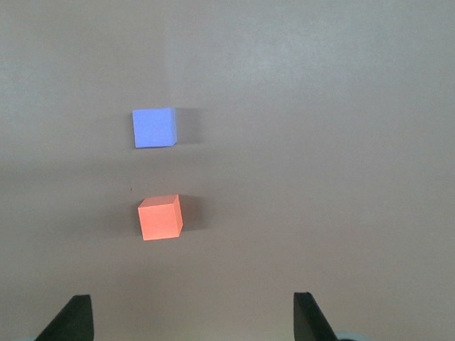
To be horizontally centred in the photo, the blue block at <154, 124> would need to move right.
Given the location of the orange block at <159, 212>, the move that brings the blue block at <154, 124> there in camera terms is 0.004 m right, 0.144 m down and 0.029 m forward.
